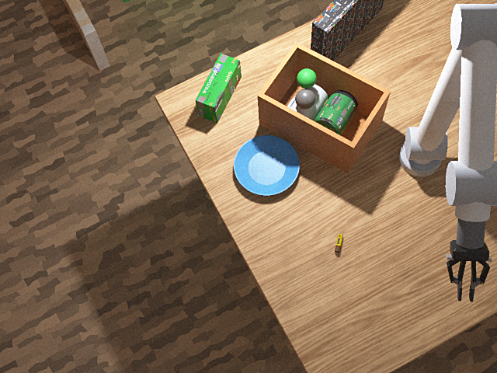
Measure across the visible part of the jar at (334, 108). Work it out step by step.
Physical span ~ 8.3 cm
Edges: (325, 103), (350, 119)
Span in the image = sqrt((350 - 325)**2 + (119 - 103)**2) = 30 px
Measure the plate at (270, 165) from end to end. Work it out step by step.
Physical span ~ 18.5 cm
Edges: (234, 165), (299, 165)
Span in the image = 299 - 234 = 65 px
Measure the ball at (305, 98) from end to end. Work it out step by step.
Physical span ~ 5.3 cm
Edges: (305, 88), (305, 108)
Span in the image = 108 - 88 = 20 px
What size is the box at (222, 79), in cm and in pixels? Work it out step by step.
Physical span ~ 19.1 cm
Edges: (203, 117), (234, 58)
Span in the image = sqrt((234 - 203)**2 + (117 - 58)**2) = 67 px
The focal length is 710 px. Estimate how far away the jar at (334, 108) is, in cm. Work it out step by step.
Distance = focal length * physical span / span in the image = 710 * 8.3 / 30 = 196.4 cm
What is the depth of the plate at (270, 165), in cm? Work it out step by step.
Distance = focal length * physical span / span in the image = 710 * 18.5 / 65 = 202.1 cm
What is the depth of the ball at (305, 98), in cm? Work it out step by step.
Distance = focal length * physical span / span in the image = 710 * 5.3 / 20 = 188.2 cm
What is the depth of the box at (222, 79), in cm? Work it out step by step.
Distance = focal length * physical span / span in the image = 710 * 19.1 / 67 = 202.4 cm
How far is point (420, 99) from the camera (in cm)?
210.5
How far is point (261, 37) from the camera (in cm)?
329.2
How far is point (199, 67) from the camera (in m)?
3.245
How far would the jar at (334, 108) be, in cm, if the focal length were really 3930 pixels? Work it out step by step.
Distance = focal length * physical span / span in the image = 3930 * 8.3 / 30 = 1087.3 cm
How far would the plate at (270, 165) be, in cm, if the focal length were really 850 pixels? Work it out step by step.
Distance = focal length * physical span / span in the image = 850 * 18.5 / 65 = 241.9 cm
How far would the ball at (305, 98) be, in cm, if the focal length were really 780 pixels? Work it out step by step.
Distance = focal length * physical span / span in the image = 780 * 5.3 / 20 = 206.7 cm
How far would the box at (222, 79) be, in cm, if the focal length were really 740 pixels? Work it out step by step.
Distance = focal length * physical span / span in the image = 740 * 19.1 / 67 = 211.0 cm
